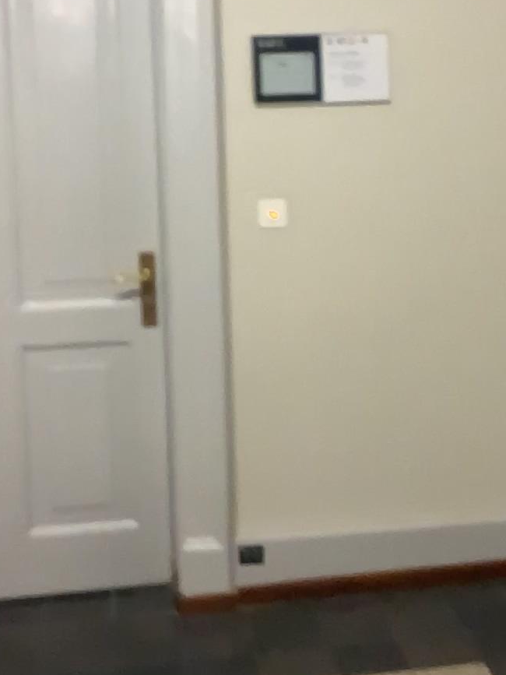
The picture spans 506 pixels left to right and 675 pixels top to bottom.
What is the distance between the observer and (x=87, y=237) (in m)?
3.94

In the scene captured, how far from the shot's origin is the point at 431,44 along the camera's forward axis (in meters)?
3.75

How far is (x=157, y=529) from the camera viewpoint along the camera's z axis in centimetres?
409

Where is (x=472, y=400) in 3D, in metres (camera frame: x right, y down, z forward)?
(0.69, 0.20, 3.97)

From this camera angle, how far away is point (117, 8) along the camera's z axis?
3.81 metres

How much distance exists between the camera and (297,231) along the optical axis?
3.82m

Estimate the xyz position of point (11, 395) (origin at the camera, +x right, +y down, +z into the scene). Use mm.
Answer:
(-748, 173, 4005)

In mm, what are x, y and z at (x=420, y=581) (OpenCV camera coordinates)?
(525, 759, 3993)

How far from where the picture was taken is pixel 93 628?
3.91m

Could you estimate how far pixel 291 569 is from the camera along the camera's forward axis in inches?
156

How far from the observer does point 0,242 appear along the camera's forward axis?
154 inches

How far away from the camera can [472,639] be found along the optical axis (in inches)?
144
